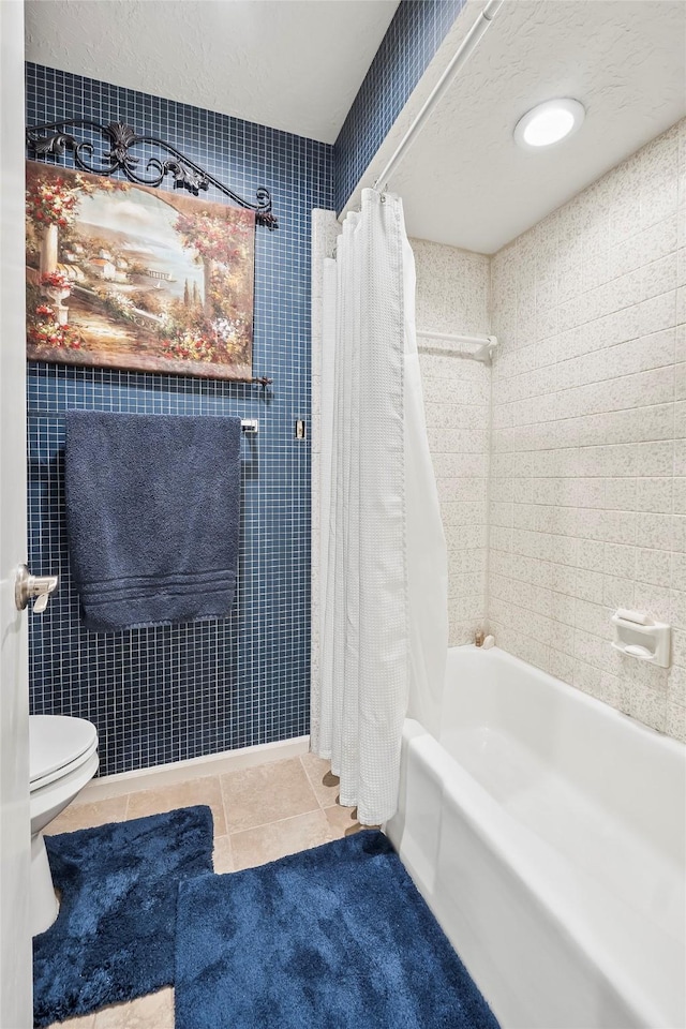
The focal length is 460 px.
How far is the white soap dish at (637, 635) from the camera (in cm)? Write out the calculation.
Edges: (611, 625), (671, 644)
Actual size: about 19.1 cm
Apparent size = sqrt((671 - 611)^2 + (644 - 625)^2) = 63 px
Distance = focal length * actual size / apparent size = 460 * 19.1 / 63 = 139.5 cm
